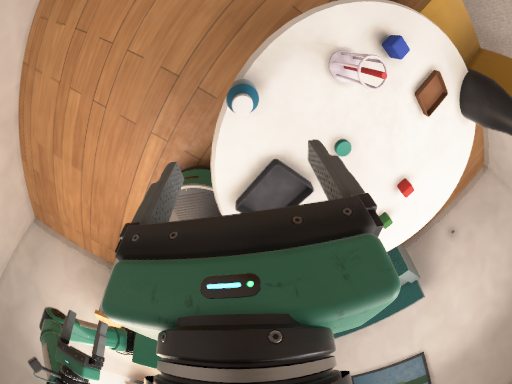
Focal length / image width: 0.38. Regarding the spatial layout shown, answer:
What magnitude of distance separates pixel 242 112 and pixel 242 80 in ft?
0.328

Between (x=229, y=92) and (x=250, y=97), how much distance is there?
0.044 metres

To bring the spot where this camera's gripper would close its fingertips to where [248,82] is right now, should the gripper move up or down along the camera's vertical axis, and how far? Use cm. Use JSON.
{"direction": "up", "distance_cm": 16.9}

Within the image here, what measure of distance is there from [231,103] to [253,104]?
0.118ft

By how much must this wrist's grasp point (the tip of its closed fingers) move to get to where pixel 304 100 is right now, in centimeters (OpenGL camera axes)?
(11.8, 17.5, -23.0)

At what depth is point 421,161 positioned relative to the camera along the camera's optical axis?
19.85 inches

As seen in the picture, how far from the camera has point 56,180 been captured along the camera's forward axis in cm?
123.8

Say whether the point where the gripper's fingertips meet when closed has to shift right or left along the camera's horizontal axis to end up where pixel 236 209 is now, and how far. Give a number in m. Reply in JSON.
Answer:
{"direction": "left", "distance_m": 0.042}

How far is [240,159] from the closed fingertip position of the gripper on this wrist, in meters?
0.324

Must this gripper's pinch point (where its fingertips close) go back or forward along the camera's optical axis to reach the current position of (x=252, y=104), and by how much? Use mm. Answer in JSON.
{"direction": "forward", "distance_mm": 110}

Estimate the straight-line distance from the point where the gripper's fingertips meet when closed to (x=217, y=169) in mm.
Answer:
345

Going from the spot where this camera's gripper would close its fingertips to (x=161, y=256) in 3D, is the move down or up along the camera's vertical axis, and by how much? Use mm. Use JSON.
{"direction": "down", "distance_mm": 52}

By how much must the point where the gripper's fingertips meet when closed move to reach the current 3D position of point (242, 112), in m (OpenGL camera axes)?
(-0.009, 0.093, -0.117)

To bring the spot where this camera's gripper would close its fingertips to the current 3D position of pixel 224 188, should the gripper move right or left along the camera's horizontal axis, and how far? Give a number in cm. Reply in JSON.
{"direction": "left", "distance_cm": 7.5}

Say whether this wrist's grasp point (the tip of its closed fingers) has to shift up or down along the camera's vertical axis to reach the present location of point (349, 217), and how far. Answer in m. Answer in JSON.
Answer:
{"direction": "down", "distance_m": 0.037}

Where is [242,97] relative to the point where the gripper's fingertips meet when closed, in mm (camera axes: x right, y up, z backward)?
(-8, 111, -102)

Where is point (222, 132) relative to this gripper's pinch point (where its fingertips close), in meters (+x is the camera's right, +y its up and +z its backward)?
(-0.065, 0.109, -0.270)

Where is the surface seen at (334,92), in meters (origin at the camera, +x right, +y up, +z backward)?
(0.177, 0.224, -0.379)

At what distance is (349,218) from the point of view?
0.228ft

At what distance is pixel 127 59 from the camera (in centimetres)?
79.1
